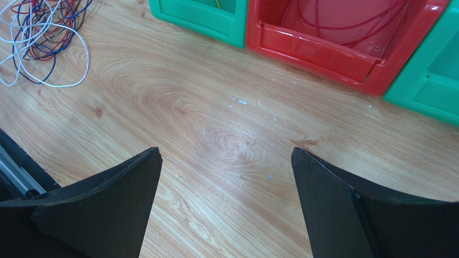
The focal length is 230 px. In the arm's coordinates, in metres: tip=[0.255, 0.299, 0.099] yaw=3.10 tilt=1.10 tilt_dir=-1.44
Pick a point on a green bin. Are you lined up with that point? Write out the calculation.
Green bin: pixel (423, 90)
Going straight down, the gripper lands at: (254, 160)
Offset right in the picture ≈ 0.125 m
Offset up in the picture ≈ 0.040 m
Picture right, in the arm's axes = (cos(yaw), sin(yaw)) = (cos(3.10), sin(3.10)) = (-0.999, 0.042)
Picture up, in the arm's axes = (-sin(yaw), cos(yaw)) = (-0.042, -0.999)
Move = offset right * picture right + offset up * picture up = 0.125 * (-0.999, 0.042) + 0.040 * (-0.042, -0.999) = (-0.127, -0.035) m
New position = tip + move = (0.255, 0.299) + (-0.127, -0.035) = (0.128, 0.264) m
Distance to move = sqrt((-0.127)^2 + (-0.035)^2) = 0.132 m
Lined up (within 0.02 m)? 0.132 >= 0.02, so no
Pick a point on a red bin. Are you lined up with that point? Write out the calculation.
Red bin: pixel (337, 47)
Going straight down, the gripper lands at: (254, 160)
Offset right in the picture ≈ 0.077 m
Offset up in the picture ≈ 0.079 m
Picture right, in the arm's axes = (cos(yaw), sin(yaw)) = (cos(3.10), sin(3.10)) = (-0.999, 0.042)
Picture up, in the arm's axes = (-sin(yaw), cos(yaw)) = (-0.042, -0.999)
Move = offset right * picture right + offset up * picture up = 0.077 * (-0.999, 0.042) + 0.079 * (-0.042, -0.999) = (-0.080, -0.076) m
New position = tip + move = (0.255, 0.299) + (-0.080, -0.076) = (0.175, 0.223) m
Distance to move = sqrt((-0.080)^2 + (-0.076)^2) = 0.110 m
Lined up (within 0.02 m)? 0.110 >= 0.02, so no
